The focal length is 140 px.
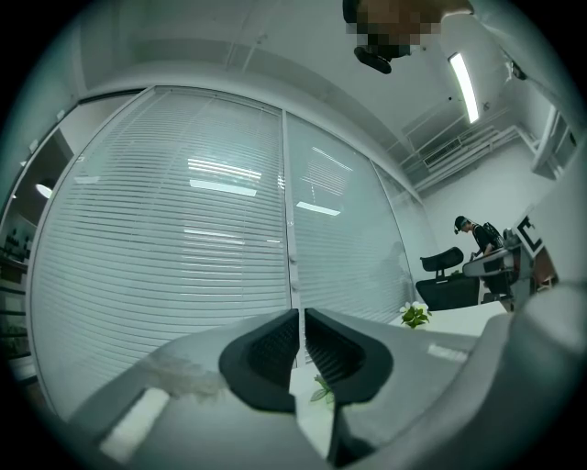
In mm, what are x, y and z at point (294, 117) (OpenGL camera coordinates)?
(-1, 1020, -972)

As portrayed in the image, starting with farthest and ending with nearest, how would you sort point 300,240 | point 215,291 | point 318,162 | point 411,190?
point 411,190, point 318,162, point 300,240, point 215,291

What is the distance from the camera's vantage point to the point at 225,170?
52.7cm

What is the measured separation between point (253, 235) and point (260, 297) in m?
0.216

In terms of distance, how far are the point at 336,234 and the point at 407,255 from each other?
85.1 cm

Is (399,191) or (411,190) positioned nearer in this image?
(399,191)

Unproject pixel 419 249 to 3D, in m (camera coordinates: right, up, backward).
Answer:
(1.398, -0.151, -1.240)

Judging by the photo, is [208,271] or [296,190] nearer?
[208,271]

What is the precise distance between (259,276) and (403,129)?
3.145 metres

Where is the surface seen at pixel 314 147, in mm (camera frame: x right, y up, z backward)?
(137, 635, -888)

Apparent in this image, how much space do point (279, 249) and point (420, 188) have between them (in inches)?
134.95

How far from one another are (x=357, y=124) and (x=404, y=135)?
98.5 cm

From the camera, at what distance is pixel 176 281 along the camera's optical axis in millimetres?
323

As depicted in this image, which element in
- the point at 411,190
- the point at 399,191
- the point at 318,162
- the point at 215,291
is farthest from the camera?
the point at 411,190

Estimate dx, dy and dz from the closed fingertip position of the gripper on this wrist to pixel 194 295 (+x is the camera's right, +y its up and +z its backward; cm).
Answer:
(-30.1, -12.1, -22.6)

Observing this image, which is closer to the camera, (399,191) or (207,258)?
(207,258)

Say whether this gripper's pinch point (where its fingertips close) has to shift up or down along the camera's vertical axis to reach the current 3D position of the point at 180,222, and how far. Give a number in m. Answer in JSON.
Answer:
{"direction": "up", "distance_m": 0.097}

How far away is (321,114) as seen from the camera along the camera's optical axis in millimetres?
1266

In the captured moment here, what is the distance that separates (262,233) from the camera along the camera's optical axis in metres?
0.504

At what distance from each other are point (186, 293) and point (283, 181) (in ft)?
1.949

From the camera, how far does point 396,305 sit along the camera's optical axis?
71.7 centimetres

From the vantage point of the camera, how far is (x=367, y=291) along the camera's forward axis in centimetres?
63.1

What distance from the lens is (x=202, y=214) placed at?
1.400 ft

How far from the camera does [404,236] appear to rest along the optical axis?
1.074 metres

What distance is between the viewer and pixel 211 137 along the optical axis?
21.73 inches

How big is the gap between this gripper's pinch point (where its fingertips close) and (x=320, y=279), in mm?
451

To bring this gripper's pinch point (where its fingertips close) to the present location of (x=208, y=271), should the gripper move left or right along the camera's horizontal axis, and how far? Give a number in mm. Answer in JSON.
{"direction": "left", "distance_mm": 273}
